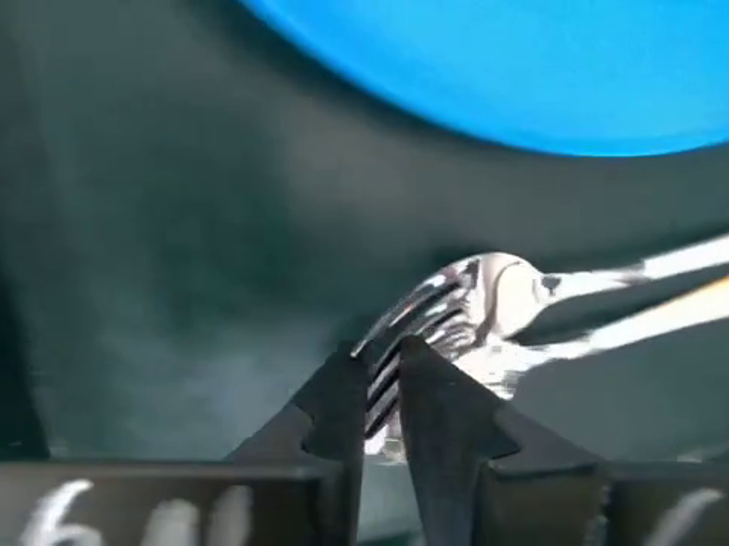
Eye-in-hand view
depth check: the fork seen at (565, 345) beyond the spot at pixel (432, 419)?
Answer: yes
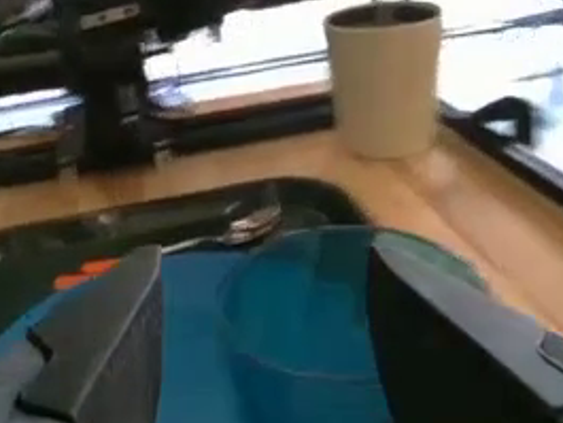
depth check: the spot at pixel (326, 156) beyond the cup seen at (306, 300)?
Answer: yes
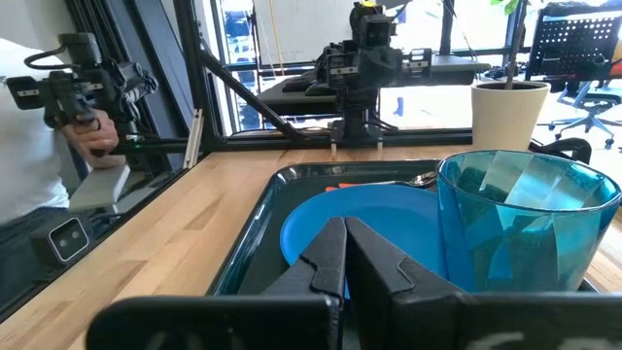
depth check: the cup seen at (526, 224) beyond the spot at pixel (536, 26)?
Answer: no
